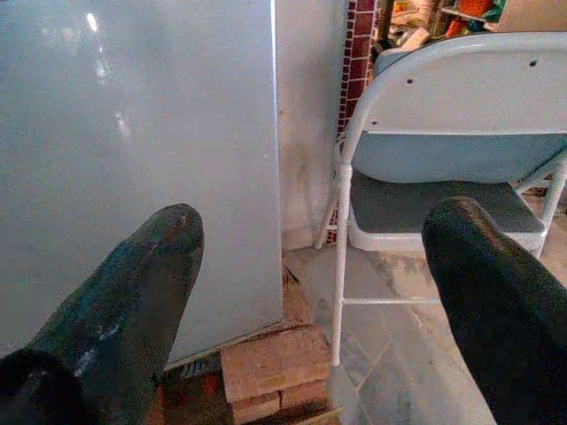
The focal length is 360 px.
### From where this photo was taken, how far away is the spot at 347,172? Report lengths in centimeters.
About 67.0 centimeters.

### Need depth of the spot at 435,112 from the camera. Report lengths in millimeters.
About 545 millimeters.

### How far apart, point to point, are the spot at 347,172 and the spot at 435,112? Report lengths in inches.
About 7.3 inches.

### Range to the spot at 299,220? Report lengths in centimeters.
About 111.6 centimeters.

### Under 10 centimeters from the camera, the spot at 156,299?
Yes.

